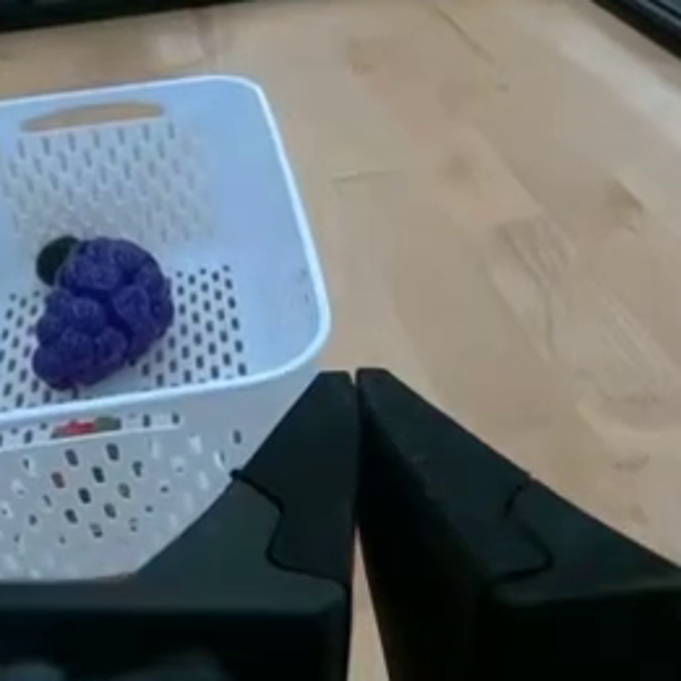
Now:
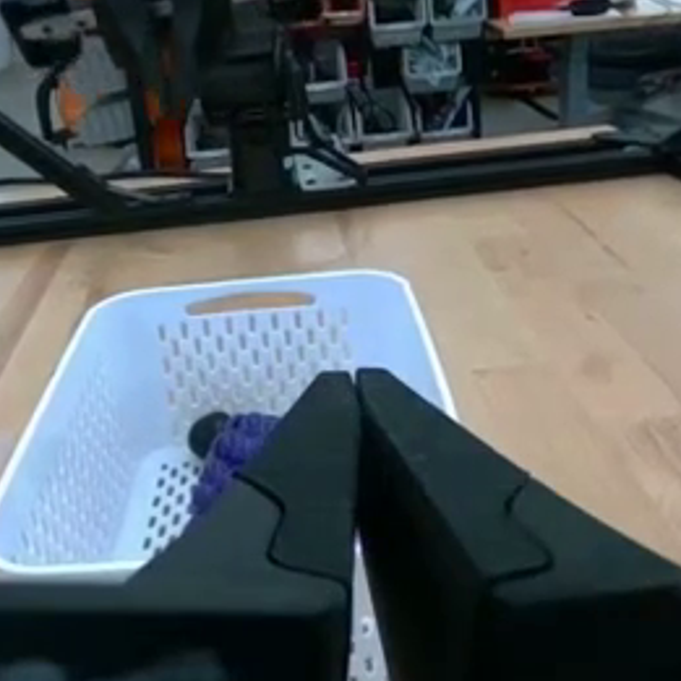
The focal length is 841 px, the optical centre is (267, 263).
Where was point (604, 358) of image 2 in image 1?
[466, 161]
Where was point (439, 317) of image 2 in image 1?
[302, 122]
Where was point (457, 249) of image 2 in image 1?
[322, 48]
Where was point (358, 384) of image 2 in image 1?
on the gripper
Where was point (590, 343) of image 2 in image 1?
[454, 145]
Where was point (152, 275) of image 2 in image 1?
out of view
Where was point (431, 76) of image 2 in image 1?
out of view
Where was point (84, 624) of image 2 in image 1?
on the gripper
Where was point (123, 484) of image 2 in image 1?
out of view
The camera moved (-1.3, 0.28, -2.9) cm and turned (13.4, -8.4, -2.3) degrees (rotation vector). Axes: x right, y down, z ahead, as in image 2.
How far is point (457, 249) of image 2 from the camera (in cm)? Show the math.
In image 1: (322, 48)
Lens distortion: small
With the camera's turn undone = (322, 48) rotated by (-13.4, 8.4, 2.3) degrees = (449, 252)
Disparity in x = 449 - 457 = -8 px, too small to triangulate
Depth ~ 69.3 cm
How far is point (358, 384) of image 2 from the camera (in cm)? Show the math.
In image 1: it moves with the camera, so can't triangulate
Depth ~ 9.9 cm
